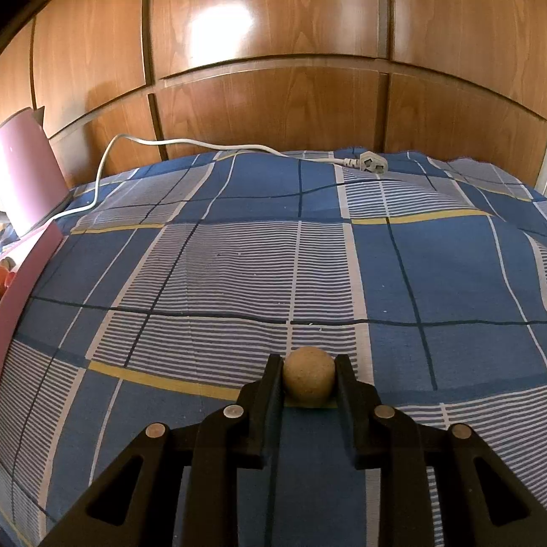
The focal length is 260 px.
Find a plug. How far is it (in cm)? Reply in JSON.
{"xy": [373, 162], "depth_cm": 27.4}
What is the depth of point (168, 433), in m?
0.063
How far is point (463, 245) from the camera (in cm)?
18.4
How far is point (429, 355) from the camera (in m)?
0.127
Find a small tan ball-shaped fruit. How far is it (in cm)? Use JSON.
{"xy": [307, 367], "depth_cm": 10.4}
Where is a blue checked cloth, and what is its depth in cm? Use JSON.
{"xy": [464, 295], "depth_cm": 15.8}
